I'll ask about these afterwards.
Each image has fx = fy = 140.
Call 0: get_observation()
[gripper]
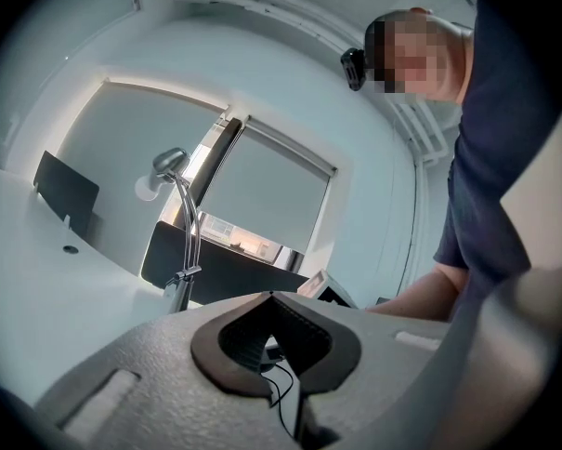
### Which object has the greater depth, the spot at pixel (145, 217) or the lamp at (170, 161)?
The spot at pixel (145, 217).

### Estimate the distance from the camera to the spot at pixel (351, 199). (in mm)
840 mm.

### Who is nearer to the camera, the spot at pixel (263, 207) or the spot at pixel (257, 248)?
The spot at pixel (263, 207).

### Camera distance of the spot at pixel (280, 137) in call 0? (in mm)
851 mm.

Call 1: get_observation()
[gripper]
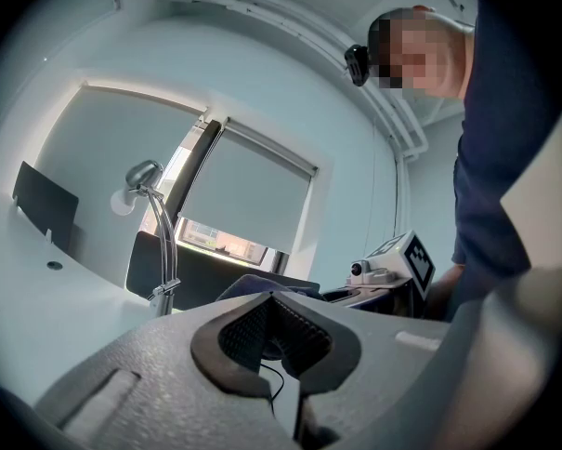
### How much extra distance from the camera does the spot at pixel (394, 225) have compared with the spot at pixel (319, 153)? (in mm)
454 mm.

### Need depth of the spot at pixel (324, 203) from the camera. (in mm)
855 mm.

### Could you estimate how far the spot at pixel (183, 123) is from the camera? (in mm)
588 mm.

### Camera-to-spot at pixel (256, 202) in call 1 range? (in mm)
840 mm.

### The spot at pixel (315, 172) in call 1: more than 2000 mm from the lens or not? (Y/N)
N.

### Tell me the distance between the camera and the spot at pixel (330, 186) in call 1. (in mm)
875 mm.

